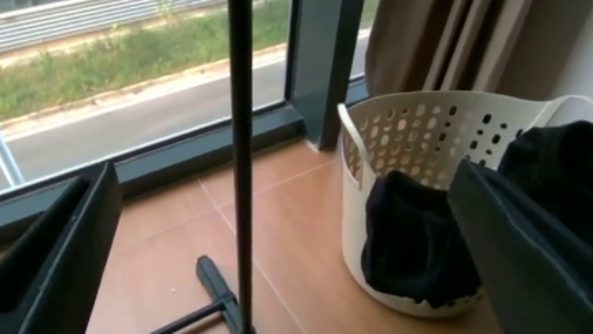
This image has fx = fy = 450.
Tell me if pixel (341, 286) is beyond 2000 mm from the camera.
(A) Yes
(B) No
B
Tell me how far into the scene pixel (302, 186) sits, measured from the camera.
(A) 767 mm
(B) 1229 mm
B
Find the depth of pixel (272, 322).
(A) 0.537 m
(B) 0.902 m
B
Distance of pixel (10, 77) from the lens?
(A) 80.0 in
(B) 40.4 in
B
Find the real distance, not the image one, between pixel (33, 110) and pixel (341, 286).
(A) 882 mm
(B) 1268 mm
A
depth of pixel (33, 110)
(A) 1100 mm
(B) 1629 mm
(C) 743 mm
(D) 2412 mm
A
